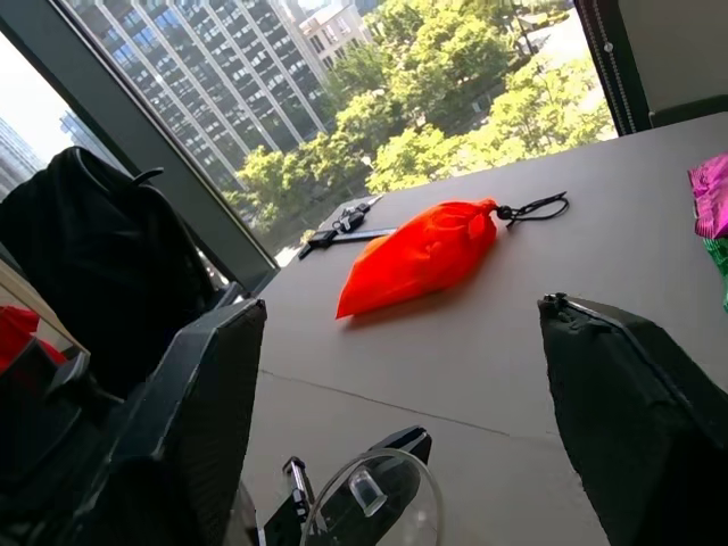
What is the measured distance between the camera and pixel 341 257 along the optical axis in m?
0.731

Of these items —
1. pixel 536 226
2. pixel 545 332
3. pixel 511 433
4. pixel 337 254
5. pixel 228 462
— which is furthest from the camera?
pixel 337 254

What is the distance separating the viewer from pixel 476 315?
42.3 centimetres

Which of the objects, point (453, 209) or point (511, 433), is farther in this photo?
point (453, 209)

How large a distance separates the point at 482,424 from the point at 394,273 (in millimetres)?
202

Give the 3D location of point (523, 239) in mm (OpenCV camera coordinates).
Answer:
(169, -39, 464)

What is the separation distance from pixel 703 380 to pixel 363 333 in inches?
17.63

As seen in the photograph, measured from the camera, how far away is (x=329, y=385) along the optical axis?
473mm

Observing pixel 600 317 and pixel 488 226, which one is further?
pixel 488 226

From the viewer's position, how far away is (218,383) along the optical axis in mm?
72

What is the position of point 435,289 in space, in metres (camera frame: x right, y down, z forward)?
(0.080, 0.013, 0.475)

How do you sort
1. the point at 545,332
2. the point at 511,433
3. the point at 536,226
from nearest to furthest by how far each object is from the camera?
the point at 545,332 → the point at 511,433 → the point at 536,226

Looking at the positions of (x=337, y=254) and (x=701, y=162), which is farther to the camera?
(x=337, y=254)

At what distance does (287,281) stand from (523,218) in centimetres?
42.7

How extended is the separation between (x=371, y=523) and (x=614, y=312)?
0.221 metres

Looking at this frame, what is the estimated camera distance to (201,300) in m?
1.040

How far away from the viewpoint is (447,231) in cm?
46.2

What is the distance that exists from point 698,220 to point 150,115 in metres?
1.410

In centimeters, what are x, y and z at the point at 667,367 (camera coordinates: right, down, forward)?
(4.4, 1.3, 6.5)

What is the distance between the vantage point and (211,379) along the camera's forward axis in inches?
2.73

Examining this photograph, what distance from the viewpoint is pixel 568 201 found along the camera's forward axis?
1.521 feet

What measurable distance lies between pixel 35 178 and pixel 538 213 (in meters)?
0.978

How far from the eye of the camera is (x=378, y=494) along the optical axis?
10.47 inches
